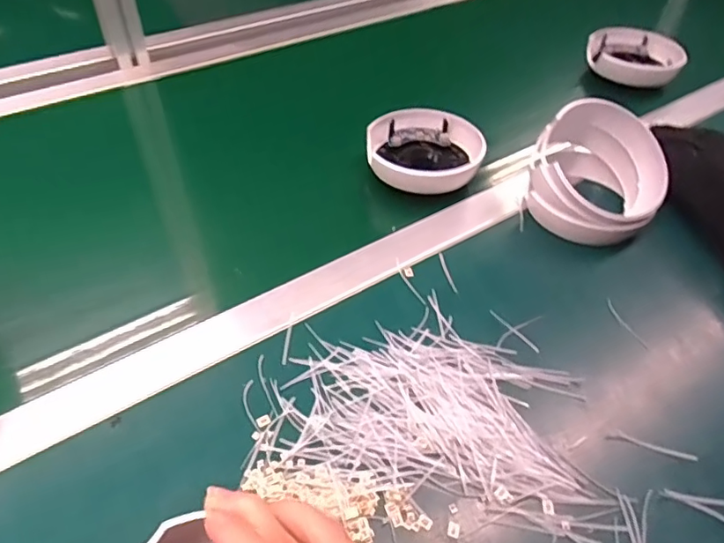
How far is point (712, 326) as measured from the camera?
419mm

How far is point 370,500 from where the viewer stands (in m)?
0.32

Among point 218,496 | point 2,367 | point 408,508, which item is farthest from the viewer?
point 2,367

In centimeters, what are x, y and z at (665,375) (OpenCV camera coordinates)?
(22.2, 7.6, 39.4)

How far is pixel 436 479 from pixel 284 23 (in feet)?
2.40

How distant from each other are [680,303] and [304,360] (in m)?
0.30

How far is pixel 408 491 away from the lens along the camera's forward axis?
32.7 cm

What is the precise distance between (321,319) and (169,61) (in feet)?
1.65

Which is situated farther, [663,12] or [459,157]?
[663,12]

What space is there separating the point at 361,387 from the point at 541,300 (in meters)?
0.17

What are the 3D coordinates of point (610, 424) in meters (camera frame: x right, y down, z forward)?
(0.169, 0.103, 0.365)

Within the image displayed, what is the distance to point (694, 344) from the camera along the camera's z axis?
0.41 m

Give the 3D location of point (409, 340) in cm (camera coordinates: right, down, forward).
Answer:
(3.5, 5.2, 40.5)

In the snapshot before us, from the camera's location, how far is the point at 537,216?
50.7cm

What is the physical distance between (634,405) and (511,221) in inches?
7.92

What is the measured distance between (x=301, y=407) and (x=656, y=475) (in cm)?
23.2

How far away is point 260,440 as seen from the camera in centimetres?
34.6

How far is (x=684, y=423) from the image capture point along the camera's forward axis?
1.216ft

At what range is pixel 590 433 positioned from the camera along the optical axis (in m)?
0.36

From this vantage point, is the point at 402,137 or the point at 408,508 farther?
the point at 402,137

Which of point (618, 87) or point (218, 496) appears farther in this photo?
point (618, 87)

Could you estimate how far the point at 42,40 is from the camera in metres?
1.10

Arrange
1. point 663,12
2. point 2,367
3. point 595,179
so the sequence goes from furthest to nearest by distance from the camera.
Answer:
point 663,12, point 595,179, point 2,367
